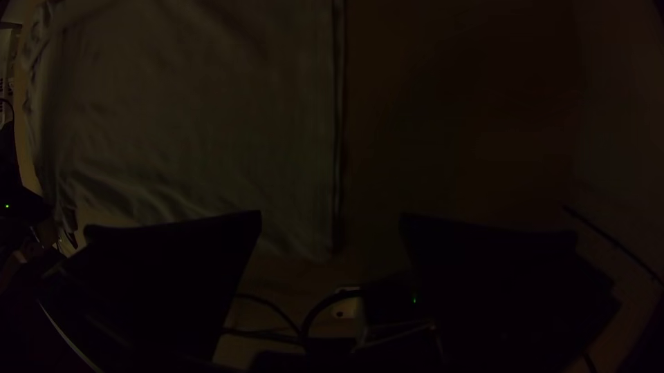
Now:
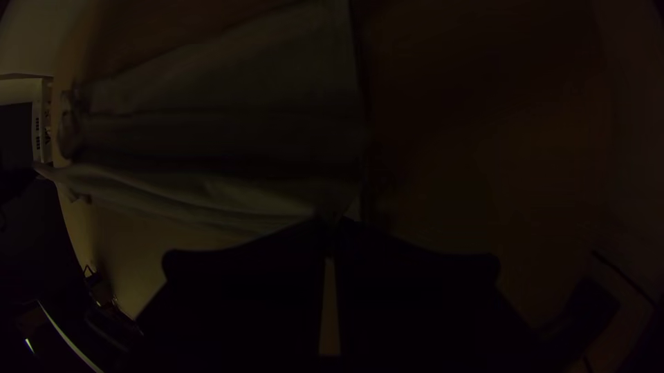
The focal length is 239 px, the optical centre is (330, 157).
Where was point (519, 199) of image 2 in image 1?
[492, 23]
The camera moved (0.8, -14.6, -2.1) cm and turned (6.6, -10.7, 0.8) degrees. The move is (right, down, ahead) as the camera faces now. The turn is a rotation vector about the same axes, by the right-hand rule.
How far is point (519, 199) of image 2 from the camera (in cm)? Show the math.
In image 1: (492, 23)
Lens distortion: too large to triangulate
Estimated depth: about 15.9 cm
